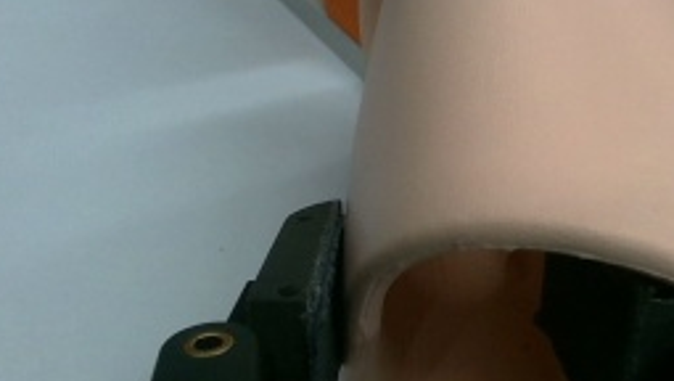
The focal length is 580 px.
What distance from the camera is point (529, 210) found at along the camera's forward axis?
2.77 inches

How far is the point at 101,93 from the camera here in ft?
0.708

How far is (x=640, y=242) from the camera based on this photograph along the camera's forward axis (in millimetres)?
67

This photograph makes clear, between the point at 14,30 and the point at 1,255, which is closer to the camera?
the point at 1,255

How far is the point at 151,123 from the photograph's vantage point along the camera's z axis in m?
0.209

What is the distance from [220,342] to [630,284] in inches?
2.02

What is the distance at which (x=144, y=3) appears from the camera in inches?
10.43

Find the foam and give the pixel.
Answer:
(577, 115)

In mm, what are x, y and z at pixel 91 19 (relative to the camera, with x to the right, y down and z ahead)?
(-100, -70, 250)

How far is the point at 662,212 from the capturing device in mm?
70

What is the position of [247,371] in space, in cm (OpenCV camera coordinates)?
(-1.0, 2.0, 6.4)

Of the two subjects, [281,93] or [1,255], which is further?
[281,93]

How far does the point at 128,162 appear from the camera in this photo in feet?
0.633

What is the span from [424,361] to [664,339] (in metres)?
0.050

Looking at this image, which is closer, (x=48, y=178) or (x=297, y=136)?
(x=48, y=178)

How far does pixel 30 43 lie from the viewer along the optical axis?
0.232m

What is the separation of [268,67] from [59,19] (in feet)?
0.283

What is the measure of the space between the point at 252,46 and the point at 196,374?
20.8 centimetres
